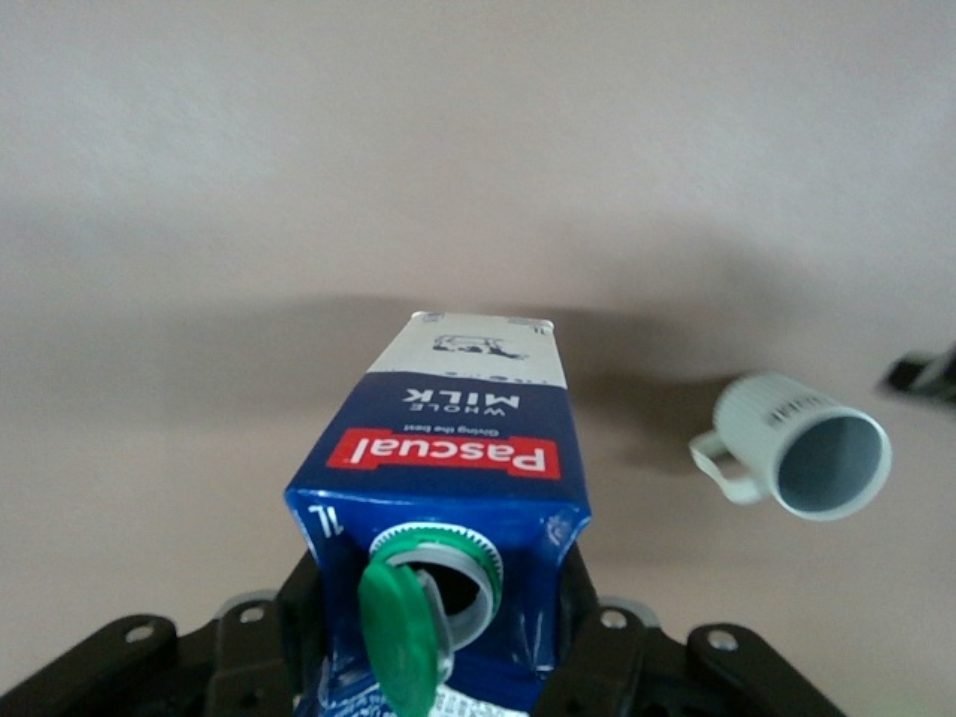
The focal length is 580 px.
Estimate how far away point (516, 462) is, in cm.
14.0
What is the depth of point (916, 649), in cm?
55.9
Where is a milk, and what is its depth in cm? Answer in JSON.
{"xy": [447, 463], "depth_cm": 13.8}
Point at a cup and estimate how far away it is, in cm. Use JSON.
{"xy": [801, 457], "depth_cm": 45.6}
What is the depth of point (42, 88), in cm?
38.0
